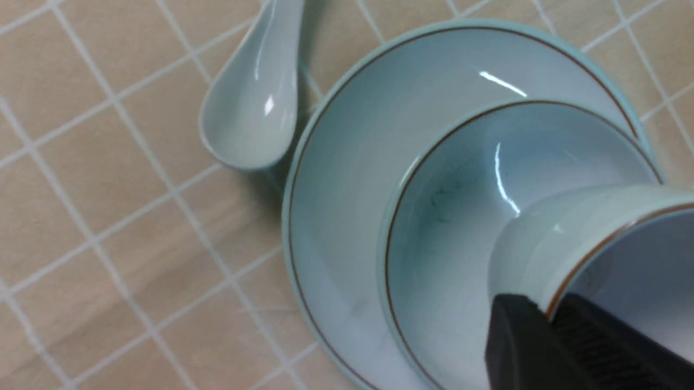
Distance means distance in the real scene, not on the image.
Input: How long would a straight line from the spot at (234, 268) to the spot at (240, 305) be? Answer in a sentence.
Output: I'd say 0.017 metres.
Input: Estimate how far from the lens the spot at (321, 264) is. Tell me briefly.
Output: About 0.222 metres.
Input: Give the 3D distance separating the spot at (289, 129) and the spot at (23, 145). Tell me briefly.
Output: ~0.114 metres
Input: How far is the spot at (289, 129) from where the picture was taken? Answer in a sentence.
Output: I'd say 0.212 metres.
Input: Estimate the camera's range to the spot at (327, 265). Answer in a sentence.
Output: It's roughly 0.223 metres from the lens.
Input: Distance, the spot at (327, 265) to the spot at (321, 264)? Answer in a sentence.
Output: They're about 0.003 metres apart.
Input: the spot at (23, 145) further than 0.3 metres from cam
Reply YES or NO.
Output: NO
